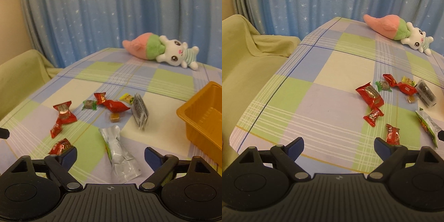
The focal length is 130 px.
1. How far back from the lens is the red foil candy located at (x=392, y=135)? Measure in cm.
Approx. 23.9 centimeters.
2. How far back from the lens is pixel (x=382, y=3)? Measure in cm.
Approx. 55.7 centimeters.
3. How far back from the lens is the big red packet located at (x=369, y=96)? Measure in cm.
Approx. 27.7 centimeters.
